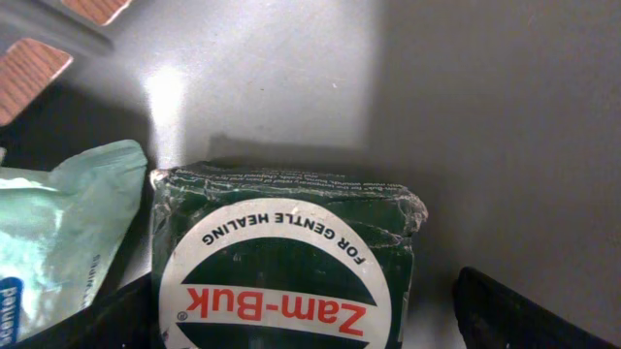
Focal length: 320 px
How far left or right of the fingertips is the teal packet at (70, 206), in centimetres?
left by 5.5
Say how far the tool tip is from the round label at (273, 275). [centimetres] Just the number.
2.9
